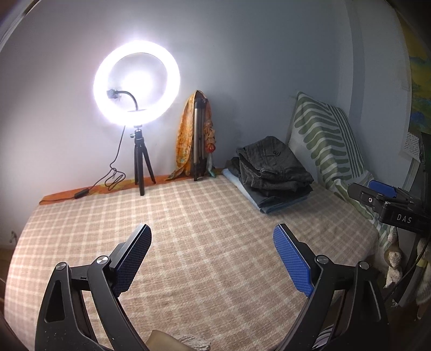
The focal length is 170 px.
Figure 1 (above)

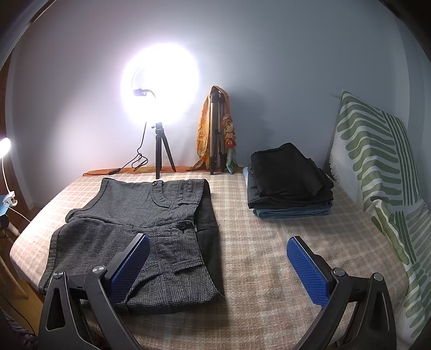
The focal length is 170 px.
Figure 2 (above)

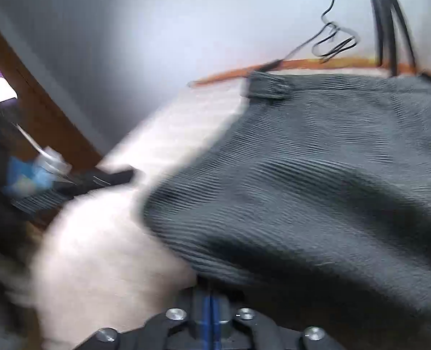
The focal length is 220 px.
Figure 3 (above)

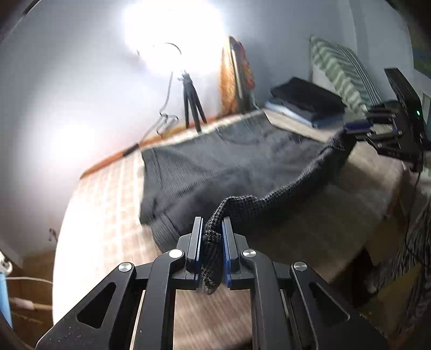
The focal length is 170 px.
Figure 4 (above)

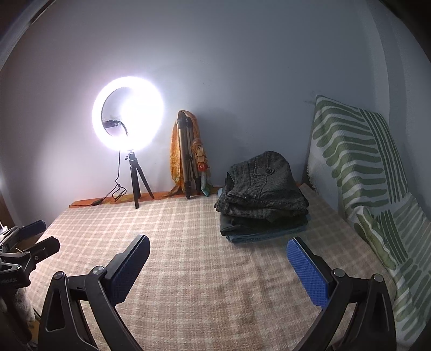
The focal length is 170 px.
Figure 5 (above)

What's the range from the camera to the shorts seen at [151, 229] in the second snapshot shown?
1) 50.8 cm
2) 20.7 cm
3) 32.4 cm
3
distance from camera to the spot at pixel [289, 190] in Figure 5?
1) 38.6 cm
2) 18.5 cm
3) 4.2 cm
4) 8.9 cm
1
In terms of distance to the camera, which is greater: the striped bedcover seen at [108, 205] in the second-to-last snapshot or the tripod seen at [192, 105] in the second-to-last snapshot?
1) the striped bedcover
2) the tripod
2
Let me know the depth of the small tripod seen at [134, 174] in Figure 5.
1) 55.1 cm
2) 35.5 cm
1
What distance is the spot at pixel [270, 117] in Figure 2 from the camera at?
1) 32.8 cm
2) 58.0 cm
2
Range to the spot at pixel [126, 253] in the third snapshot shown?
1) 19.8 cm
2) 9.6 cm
1
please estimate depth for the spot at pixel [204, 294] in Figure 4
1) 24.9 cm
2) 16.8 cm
2
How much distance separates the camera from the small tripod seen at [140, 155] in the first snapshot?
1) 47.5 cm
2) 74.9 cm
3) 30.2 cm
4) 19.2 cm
1
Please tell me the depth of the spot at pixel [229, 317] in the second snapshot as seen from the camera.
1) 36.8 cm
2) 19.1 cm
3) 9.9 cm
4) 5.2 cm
2
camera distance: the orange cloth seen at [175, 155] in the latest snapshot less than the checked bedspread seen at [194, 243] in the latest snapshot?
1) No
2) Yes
1
